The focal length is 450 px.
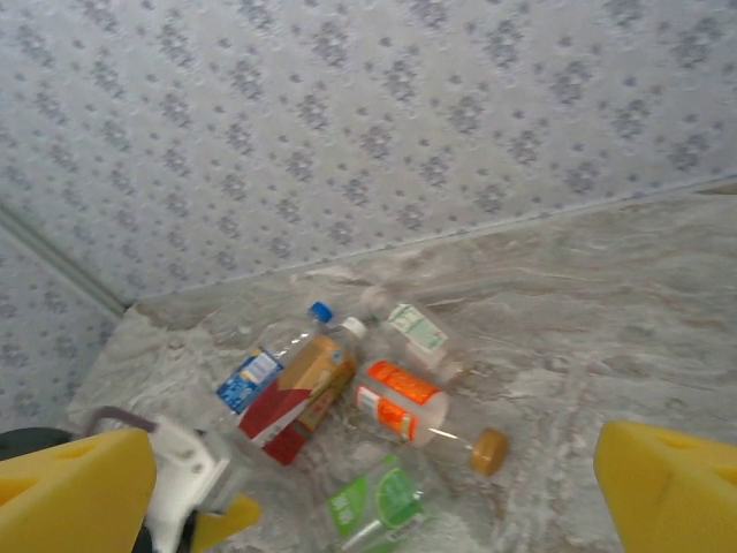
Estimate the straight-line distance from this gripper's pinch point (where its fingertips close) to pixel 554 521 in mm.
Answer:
353

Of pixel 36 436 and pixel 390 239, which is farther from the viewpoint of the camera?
pixel 390 239

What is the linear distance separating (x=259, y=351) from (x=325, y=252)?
0.234 meters

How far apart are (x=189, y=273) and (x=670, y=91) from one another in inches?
30.50

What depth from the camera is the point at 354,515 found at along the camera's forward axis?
38.0 centimetres

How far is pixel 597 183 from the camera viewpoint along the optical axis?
57.1cm

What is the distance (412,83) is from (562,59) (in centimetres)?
16.0

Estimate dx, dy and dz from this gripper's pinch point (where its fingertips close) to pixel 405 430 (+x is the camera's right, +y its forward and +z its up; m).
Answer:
(0.033, 0.333, -0.110)

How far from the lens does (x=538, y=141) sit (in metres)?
0.541

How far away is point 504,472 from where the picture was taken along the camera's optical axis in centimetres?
40.7

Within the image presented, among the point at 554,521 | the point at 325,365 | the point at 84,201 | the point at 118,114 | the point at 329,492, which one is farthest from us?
the point at 84,201

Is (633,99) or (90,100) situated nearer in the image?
(633,99)

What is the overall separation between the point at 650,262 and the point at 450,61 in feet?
1.014

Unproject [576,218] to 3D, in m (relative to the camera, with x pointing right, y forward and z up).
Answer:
(0.264, 0.573, 0.075)

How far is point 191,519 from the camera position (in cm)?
30.1

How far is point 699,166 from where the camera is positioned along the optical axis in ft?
1.752

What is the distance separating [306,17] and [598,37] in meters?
0.301

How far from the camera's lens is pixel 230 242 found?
757 mm

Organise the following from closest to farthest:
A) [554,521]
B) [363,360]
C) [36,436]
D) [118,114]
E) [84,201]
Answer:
1. [36,436]
2. [554,521]
3. [363,360]
4. [118,114]
5. [84,201]

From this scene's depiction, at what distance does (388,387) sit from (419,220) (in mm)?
292

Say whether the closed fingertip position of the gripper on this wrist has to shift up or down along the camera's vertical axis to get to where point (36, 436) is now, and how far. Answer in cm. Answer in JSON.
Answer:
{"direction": "down", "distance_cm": 5.2}

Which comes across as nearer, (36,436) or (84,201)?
(36,436)

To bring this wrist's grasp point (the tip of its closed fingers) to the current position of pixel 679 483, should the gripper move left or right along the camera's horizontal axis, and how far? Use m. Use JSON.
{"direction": "right", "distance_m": 0.048}

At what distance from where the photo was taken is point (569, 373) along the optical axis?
1.455ft

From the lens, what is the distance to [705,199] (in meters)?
0.511

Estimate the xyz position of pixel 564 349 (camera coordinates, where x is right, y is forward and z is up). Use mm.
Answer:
(201, 462, -75)

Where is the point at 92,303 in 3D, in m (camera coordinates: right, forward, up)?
(-0.556, 0.895, -0.053)
